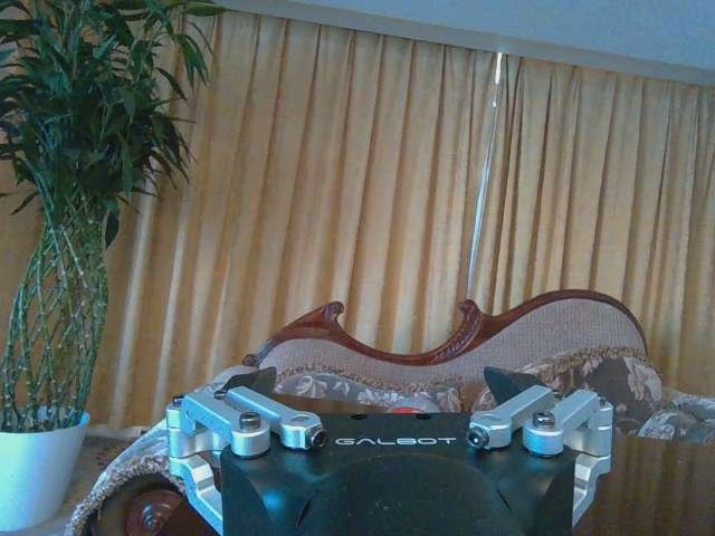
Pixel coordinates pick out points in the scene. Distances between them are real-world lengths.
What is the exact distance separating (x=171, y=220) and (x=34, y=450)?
1204mm

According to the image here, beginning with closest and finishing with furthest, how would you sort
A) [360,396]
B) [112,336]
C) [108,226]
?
[360,396]
[108,226]
[112,336]

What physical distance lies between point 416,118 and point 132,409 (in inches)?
84.66

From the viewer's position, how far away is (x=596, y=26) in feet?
6.608

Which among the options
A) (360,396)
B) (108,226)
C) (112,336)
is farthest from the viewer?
(112,336)

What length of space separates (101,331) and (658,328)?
9.310ft

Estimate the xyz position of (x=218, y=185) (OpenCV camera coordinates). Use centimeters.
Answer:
(-74.4, -46.6, 231.6)

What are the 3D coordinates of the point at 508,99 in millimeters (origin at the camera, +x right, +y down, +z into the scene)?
(831, -972, 2436)

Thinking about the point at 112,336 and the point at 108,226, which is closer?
the point at 108,226

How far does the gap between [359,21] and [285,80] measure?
491 millimetres

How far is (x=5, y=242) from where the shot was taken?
221.9cm

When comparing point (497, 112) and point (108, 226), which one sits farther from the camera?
point (497, 112)

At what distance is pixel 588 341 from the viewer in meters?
1.799

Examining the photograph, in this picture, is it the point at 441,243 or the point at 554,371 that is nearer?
the point at 554,371

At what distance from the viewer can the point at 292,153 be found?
2.343m

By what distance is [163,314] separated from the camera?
2.260 meters

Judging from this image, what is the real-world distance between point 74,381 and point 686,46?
3063mm

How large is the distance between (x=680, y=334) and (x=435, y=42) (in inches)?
83.38

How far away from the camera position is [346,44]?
237.4cm

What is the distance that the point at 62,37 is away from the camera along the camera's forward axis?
1.519m

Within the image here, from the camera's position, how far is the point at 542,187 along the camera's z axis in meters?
2.453

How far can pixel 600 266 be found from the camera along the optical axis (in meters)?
2.461

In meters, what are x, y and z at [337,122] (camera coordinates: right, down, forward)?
(-0.116, -0.818, 2.362)
